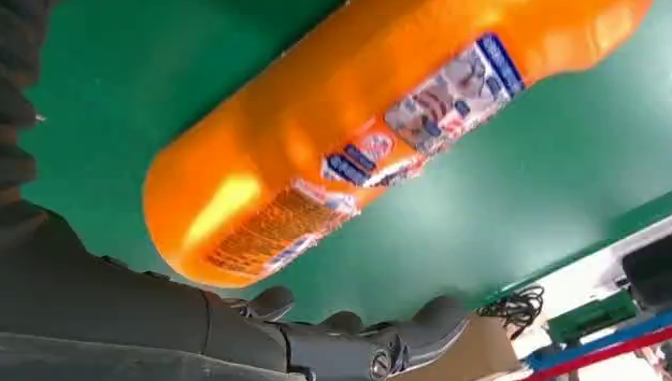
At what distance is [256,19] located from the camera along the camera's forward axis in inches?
8.22

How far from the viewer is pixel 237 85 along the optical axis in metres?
0.236

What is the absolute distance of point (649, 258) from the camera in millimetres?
839

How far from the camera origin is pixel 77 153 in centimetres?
24.4

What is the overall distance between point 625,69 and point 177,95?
11.62 inches

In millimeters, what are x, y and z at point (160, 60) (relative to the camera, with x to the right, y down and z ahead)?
(-78, -58, 212)

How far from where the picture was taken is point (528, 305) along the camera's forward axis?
827 mm

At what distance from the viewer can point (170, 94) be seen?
229 mm

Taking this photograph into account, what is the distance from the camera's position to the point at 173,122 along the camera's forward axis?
244 mm

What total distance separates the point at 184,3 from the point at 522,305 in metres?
0.798

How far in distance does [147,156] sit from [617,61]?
1.001ft

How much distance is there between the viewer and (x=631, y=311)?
2.186 m

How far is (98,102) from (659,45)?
0.344 m

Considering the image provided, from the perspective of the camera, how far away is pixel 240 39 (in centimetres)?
21.5

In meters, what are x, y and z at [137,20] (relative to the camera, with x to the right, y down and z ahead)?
(-0.081, -0.069, 0.193)

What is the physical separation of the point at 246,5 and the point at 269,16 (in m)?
0.011

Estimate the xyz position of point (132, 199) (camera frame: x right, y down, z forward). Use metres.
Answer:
(-0.123, 0.006, 0.286)
